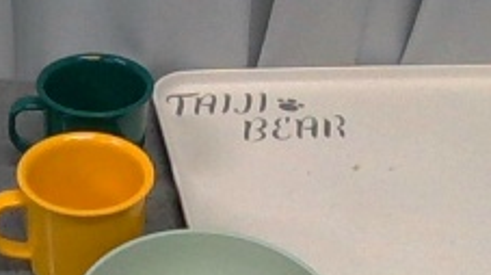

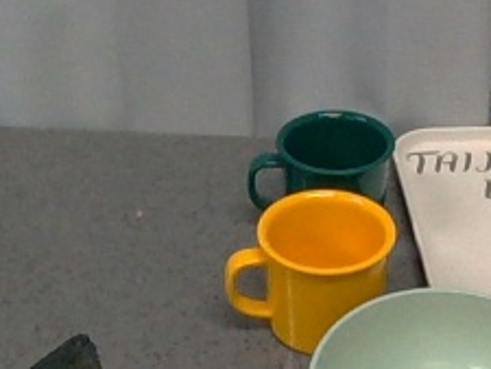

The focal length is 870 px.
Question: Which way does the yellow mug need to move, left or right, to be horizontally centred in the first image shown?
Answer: Right

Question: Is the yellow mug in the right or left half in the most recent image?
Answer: Right

